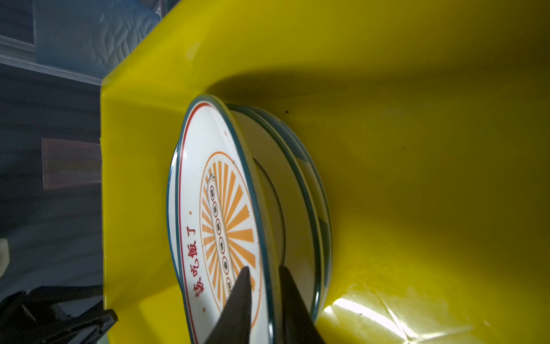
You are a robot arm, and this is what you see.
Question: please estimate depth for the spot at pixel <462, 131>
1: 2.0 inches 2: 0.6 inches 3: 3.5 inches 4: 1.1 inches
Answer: 3

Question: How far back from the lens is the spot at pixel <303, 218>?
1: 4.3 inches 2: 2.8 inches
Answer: 1

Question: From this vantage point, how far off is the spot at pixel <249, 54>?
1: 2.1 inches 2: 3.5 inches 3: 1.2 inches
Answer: 2

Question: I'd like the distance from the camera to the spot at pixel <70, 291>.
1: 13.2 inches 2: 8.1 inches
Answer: 2

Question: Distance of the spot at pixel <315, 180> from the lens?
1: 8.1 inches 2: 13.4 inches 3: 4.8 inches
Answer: 3

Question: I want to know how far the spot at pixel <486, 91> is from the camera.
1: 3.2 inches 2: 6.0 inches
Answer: 1

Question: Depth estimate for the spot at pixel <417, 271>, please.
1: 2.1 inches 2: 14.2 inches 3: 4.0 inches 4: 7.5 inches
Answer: 3

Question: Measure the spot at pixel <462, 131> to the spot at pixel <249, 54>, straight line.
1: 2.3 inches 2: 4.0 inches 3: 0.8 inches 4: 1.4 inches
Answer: 2

